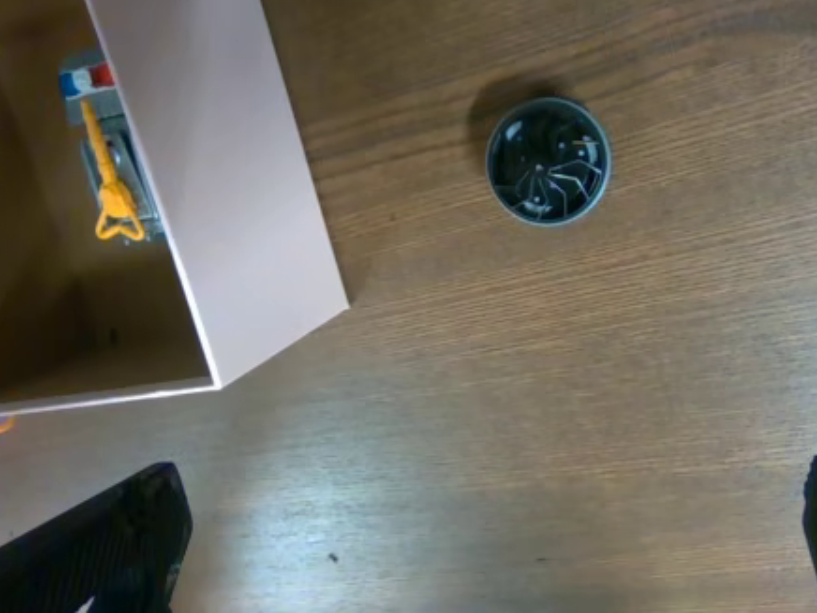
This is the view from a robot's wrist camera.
[INFO] the white-walled square cardboard box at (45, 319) depth (from camera): 36.9cm.
[INFO] sideways move to the white-walled square cardboard box: Left 26.7cm.
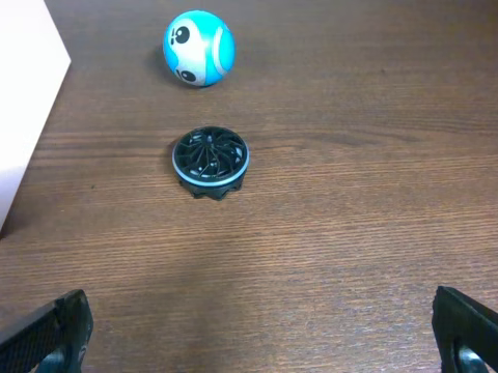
[INFO] the blue ball depth (from camera): 26.3cm.
[INFO] sideways move to the blue ball: Left 4.3cm.
